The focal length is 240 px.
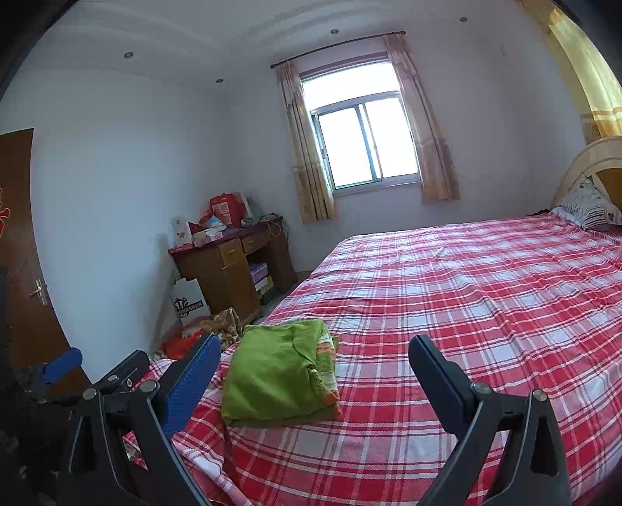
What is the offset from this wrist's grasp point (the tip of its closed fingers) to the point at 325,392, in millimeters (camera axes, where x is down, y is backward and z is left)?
(145, -183, -17)

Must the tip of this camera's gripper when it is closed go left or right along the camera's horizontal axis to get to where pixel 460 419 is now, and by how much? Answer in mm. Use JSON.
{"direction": "right", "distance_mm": 54}

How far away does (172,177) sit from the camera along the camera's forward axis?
1830mm

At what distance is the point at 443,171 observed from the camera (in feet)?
6.091

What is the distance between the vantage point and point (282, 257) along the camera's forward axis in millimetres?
2527

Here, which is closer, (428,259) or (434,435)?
(434,435)

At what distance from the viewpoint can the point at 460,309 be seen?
49.9cm

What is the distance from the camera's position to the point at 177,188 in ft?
6.199

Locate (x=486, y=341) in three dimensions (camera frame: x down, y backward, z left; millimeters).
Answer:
(146, -365, -341)

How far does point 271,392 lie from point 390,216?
2228 millimetres

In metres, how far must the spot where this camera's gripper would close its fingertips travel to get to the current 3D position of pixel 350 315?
0.494

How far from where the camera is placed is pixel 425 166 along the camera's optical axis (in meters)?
1.931

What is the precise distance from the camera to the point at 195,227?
77.55 inches

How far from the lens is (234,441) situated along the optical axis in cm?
28.8

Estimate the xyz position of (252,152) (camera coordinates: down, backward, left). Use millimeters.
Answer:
(-1342, -2502, 716)

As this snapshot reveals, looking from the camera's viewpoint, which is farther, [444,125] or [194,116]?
[194,116]

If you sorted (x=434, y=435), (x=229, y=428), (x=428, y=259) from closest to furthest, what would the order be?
(x=434, y=435) < (x=229, y=428) < (x=428, y=259)

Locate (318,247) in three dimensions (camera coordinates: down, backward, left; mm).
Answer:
(-214, -2613, -57)

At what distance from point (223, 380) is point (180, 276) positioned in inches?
67.90

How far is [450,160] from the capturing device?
1819mm

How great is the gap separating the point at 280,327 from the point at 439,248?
79.6 cm

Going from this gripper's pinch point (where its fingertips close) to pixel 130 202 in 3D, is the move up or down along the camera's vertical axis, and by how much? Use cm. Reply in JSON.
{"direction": "up", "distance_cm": 54.6}

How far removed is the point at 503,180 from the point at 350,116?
5.645 feet

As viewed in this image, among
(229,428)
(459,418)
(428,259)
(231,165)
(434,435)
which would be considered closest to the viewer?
(459,418)

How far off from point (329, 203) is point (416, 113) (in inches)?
50.83

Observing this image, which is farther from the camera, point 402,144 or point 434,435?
point 402,144

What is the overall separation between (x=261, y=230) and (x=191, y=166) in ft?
3.343
